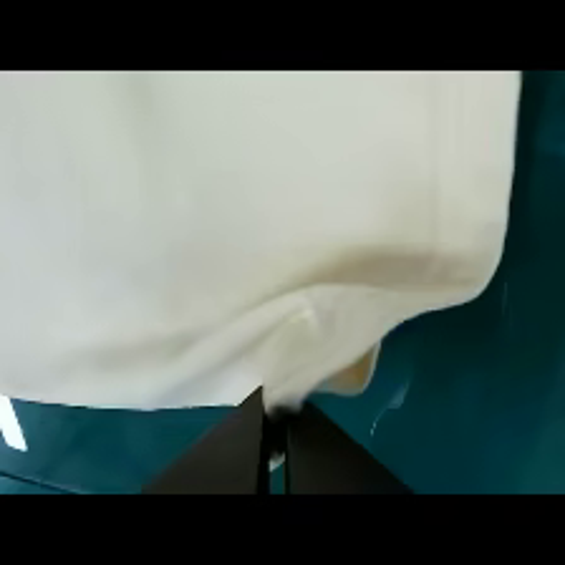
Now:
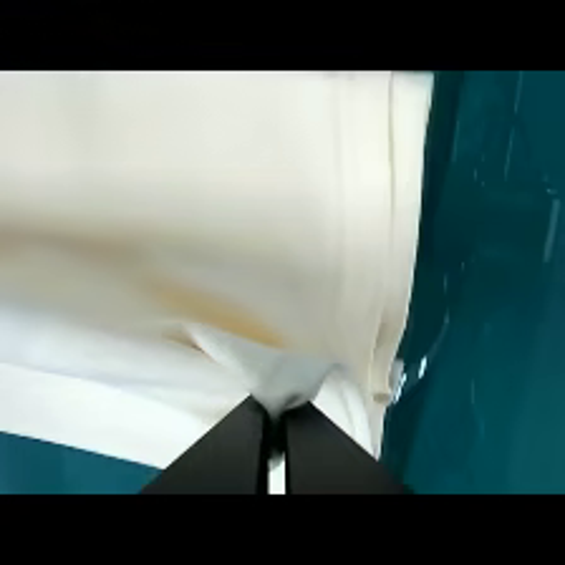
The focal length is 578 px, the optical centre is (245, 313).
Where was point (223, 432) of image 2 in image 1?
on the gripper
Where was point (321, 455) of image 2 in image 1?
on the gripper
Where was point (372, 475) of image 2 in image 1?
on the gripper
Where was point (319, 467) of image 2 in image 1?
on the gripper
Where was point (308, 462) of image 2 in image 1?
on the gripper
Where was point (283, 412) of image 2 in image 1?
on the gripper
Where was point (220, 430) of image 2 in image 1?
on the gripper
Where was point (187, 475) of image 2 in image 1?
on the gripper
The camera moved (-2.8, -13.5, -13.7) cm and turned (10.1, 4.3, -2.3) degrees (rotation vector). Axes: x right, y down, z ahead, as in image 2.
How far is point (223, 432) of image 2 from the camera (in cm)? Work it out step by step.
Same point in image 1: it moves with the camera, so can't triangulate
Depth by eye ≈ 13.3 cm
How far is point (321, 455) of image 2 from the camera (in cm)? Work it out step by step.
Same point in image 1: it moves with the camera, so can't triangulate
Depth by eye ≈ 12.0 cm
